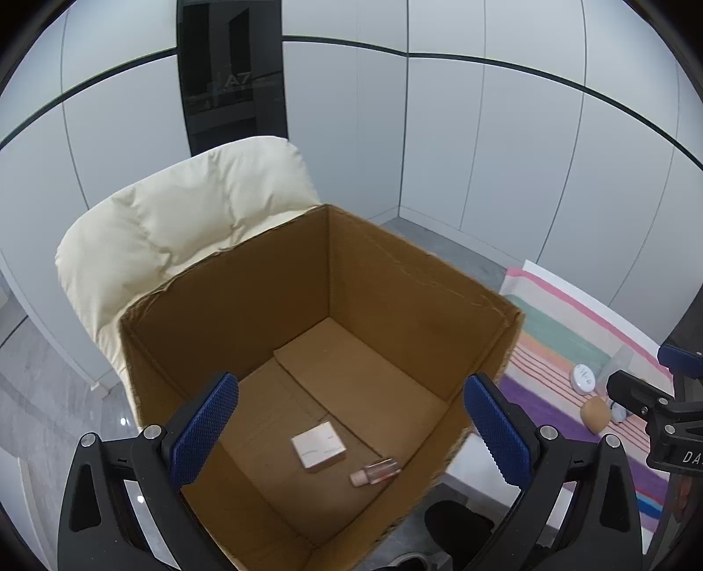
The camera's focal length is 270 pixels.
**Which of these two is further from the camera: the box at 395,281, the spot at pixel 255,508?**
the box at 395,281

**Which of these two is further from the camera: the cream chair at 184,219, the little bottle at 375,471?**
the cream chair

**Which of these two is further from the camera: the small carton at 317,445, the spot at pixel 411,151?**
the spot at pixel 411,151

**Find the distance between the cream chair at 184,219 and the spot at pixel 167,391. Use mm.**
They're about 285mm apart.

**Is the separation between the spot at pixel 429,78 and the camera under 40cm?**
No

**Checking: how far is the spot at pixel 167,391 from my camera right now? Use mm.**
Its depth is about 248mm.

